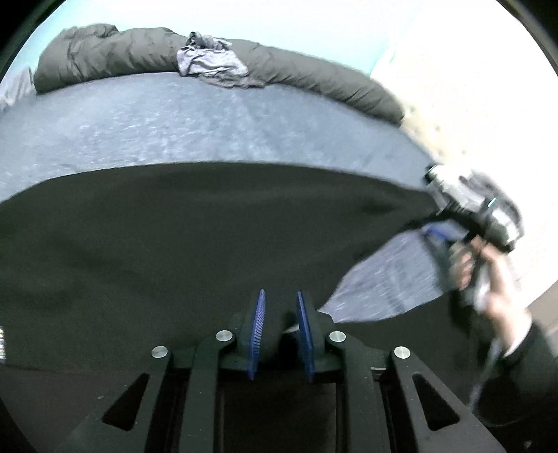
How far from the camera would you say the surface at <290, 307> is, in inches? 6.7 in.
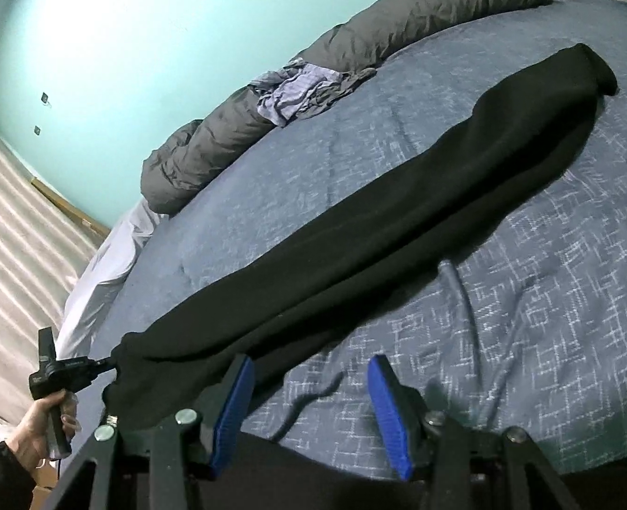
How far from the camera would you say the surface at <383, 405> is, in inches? 3.5 in.
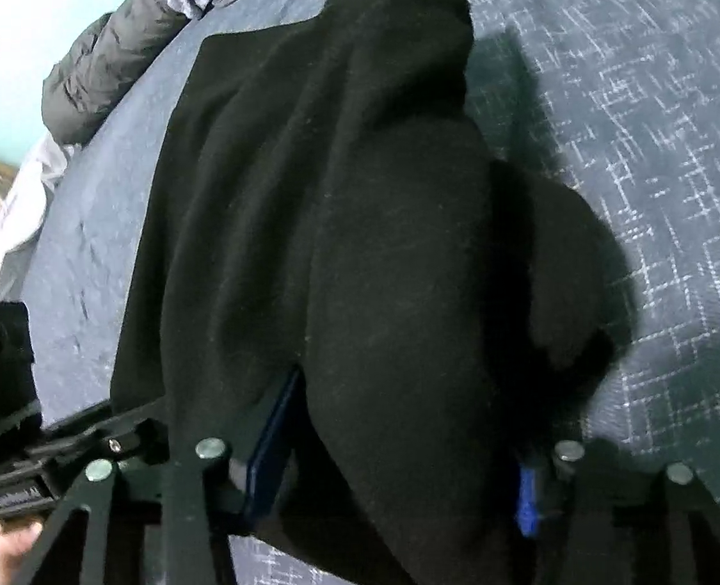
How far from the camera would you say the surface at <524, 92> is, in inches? 5.4 in.
